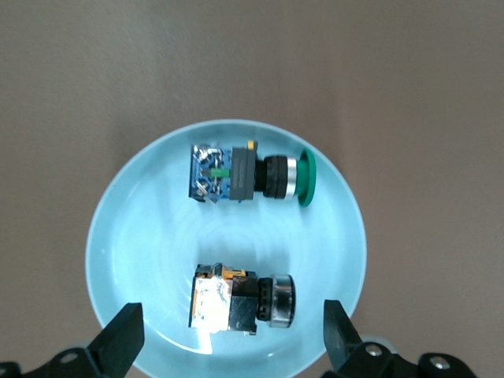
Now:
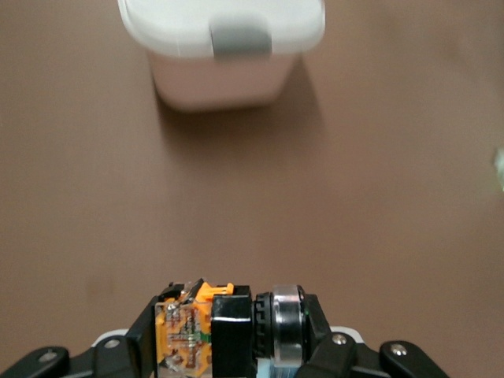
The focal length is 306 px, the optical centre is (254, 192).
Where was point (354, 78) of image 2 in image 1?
out of view
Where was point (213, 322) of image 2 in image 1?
moved
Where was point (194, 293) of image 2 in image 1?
moved
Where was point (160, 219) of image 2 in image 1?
out of view
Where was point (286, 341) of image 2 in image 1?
moved
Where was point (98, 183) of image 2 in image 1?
out of view
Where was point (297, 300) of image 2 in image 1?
moved
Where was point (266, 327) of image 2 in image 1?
moved
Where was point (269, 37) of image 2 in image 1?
out of view
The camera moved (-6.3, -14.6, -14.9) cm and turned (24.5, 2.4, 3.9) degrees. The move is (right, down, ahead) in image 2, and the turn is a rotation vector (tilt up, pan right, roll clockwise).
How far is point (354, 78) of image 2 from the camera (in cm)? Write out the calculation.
Match in image 1: out of view, so can't triangulate
Estimated depth ≈ 54.5 cm
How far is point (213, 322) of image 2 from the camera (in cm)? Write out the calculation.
Match in image 1: it moved, so can't triangulate
Estimated depth ≈ 12.6 cm
